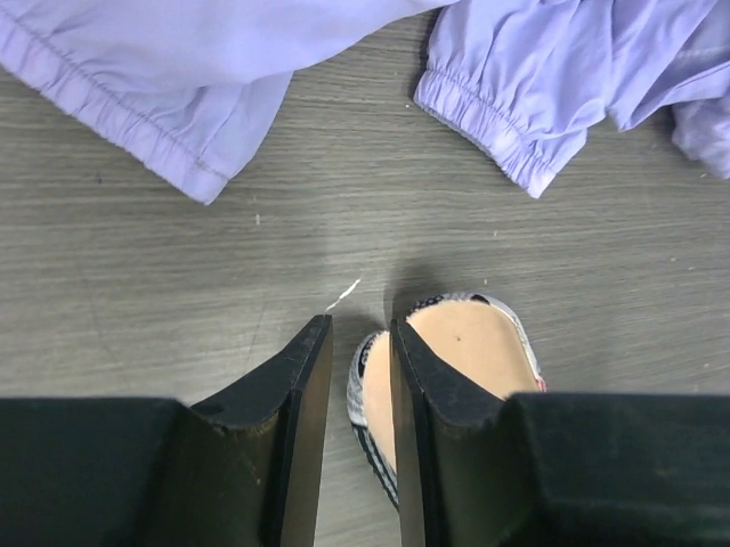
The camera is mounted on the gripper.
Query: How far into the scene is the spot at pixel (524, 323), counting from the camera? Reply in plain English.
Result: I'd say 10.5in.
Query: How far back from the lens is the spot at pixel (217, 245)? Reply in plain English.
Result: Approximately 7.7in.
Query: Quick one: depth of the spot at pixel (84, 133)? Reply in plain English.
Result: Roughly 6.6in.
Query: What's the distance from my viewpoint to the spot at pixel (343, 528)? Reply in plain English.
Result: That's 10.2in.
